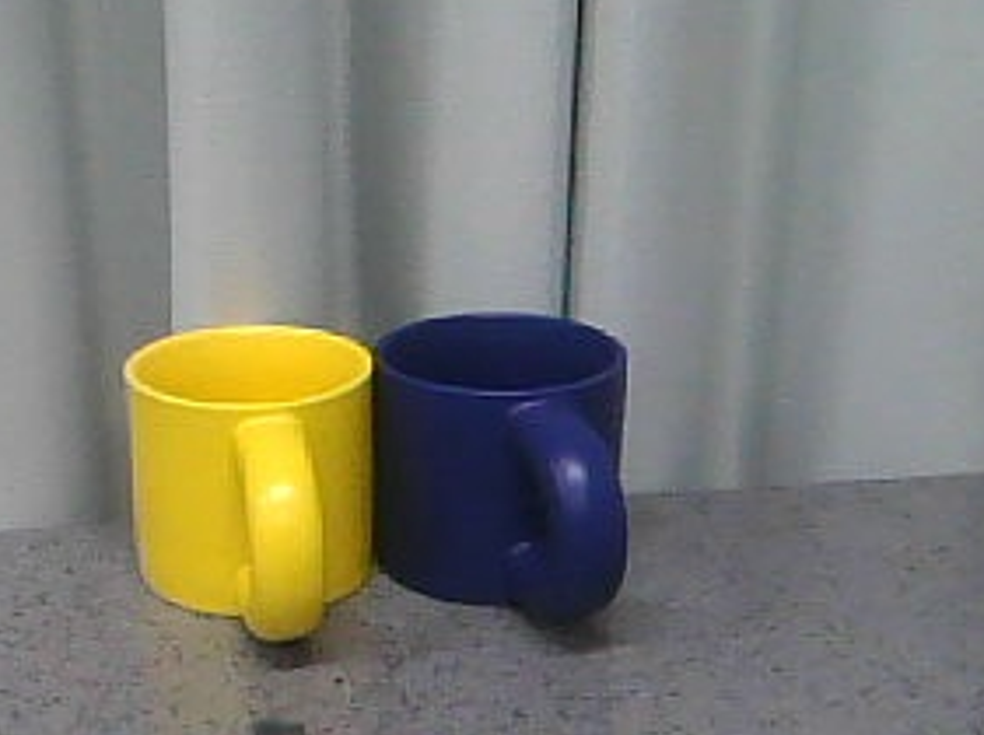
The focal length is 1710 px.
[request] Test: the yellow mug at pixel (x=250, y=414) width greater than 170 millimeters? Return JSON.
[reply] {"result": false}
